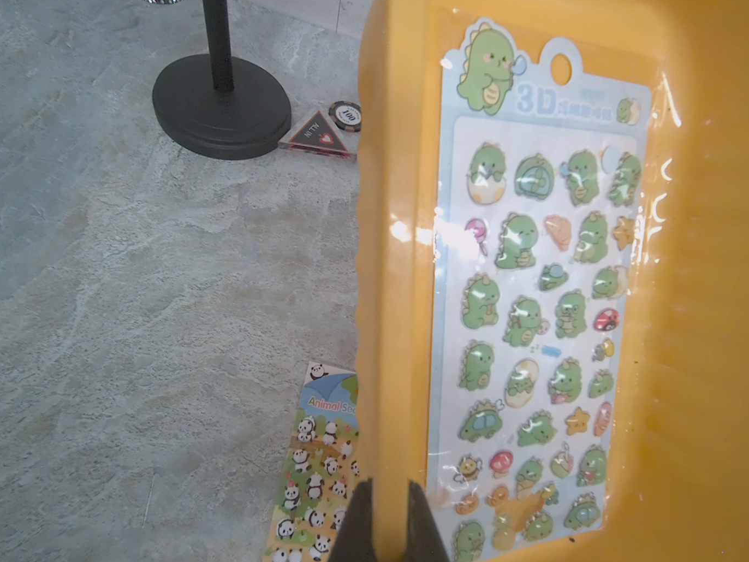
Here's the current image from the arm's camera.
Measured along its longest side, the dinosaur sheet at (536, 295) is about 20.8 cm.
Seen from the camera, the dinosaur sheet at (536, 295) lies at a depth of 15.3 cm.
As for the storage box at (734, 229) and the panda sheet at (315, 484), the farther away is the panda sheet.
